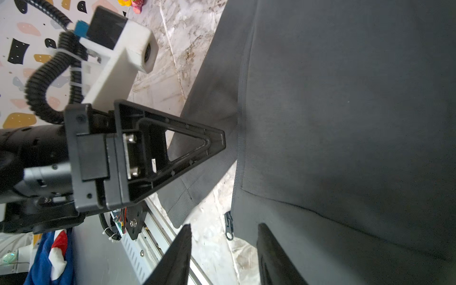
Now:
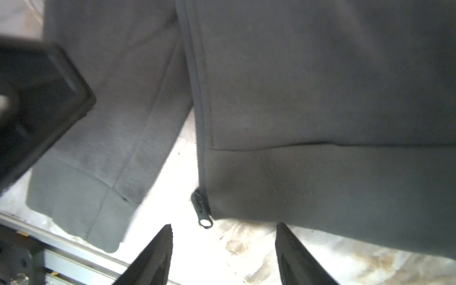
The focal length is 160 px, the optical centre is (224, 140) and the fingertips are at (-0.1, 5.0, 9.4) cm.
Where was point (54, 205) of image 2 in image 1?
[161, 188]
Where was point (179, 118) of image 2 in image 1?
[229, 163]
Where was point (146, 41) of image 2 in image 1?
[223, 119]
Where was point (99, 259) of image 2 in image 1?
[168, 229]
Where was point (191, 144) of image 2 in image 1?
[232, 180]
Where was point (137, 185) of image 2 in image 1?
[198, 192]
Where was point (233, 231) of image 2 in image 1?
[244, 249]
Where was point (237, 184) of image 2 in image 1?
[250, 216]
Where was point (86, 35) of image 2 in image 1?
[199, 111]
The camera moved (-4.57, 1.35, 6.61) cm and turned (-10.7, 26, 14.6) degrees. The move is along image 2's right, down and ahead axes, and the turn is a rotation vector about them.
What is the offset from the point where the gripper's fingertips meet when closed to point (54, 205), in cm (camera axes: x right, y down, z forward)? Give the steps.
Match in image 1: (161, 188)
Lens distortion: small, but non-square pixels can throw off triangulation
Depth by eye ~ 15.0 cm
Right of the camera ~ -16.0 cm
Down from the camera ~ 5.7 cm
Offset = (right, down, depth) - fingertips = (-16.0, 5.7, 15.0) - (-0.1, 5.0, 9.4) = (-15.9, 0.7, 5.6) cm
Would closing now pinch that exact spot? no
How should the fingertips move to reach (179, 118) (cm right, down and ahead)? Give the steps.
Match in image 1: (229, 163)
Lens distortion: small
Without the rotation = (229, 163) rotated by (10.7, -26, -14.6) degrees = (155, 141)
Shift in x = 155 - 179 = -24 px
Pixels from centre = 155 - 224 = -69 px
Depth = (focal length * move right - pixels from centre * move ahead) / shift = (160 * (-4.57) - (-69) * 6.61) / (-24) = (-731.2 - (-456.09)) / (-24) = -275.11 / (-24) = 11.5 cm
Right of the camera = (x - centre x) * depth / focal length = (179 - 224) * 11.5 / 160 = -3.2 cm
Down from the camera = (y - centre y) * depth / focal length = (118 - 140) * 11.5 / 160 = -1.6 cm
Offset = (right, down, depth) - fingertips = (-3.2, -1.6, 11.5) - (-0.1, 5.0, 9.4) = (-3.1, -6.6, 2.1) cm
Would closing now pinch that exact spot? no
